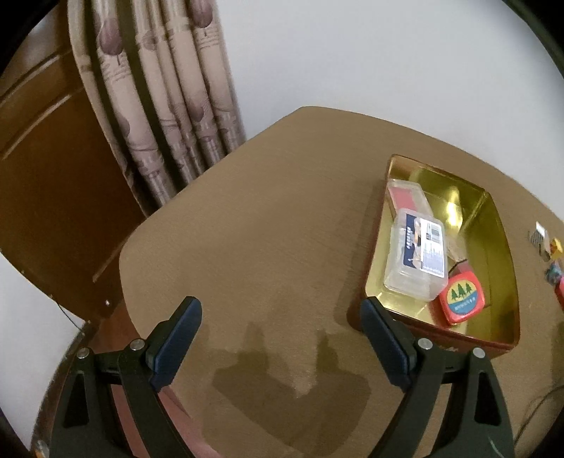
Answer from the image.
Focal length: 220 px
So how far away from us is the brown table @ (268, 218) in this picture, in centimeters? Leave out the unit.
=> 28.5
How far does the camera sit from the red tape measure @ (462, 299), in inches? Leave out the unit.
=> 6.0
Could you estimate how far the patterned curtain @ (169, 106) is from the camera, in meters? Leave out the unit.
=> 0.523
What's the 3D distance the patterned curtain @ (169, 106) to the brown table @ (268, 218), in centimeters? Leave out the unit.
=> 57.6
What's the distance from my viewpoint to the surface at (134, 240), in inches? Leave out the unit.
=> 11.5
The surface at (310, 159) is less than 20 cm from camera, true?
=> No.
